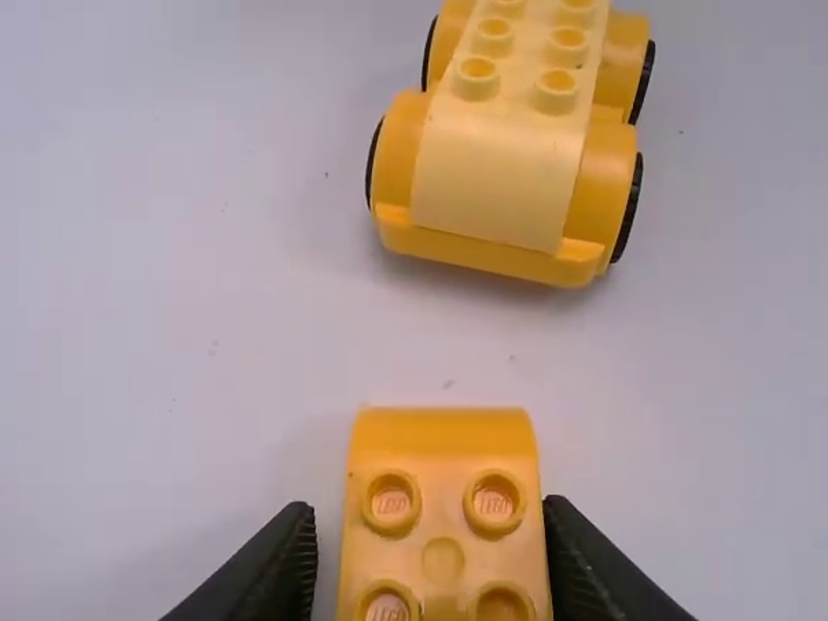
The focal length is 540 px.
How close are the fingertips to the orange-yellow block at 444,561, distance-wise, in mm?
Approximately 13 millimeters.
